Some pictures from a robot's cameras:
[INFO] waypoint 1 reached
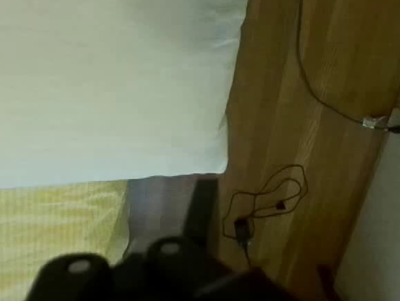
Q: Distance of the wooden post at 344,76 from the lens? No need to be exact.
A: Approximately 1.5 m.
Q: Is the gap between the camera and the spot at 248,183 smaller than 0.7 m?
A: No.
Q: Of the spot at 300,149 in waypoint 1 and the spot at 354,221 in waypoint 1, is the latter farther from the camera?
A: Yes.
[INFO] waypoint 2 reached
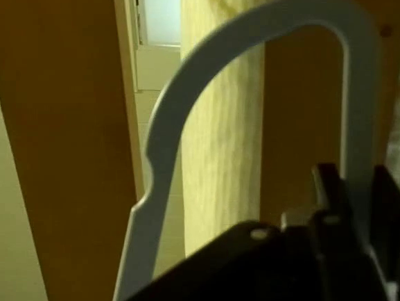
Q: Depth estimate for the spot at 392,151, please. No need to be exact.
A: Looks like 0.3 m.
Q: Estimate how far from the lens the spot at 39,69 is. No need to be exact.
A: 0.3 m, roughly.
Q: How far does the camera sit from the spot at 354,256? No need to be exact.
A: Depth: 0.1 m.
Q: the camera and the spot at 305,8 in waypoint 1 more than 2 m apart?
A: No.
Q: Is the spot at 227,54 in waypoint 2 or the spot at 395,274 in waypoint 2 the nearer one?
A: Should be the spot at 395,274 in waypoint 2.
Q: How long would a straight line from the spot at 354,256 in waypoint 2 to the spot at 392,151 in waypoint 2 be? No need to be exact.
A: Around 0.2 m, point to point.
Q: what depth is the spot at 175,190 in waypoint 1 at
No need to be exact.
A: It's 1.7 m away.
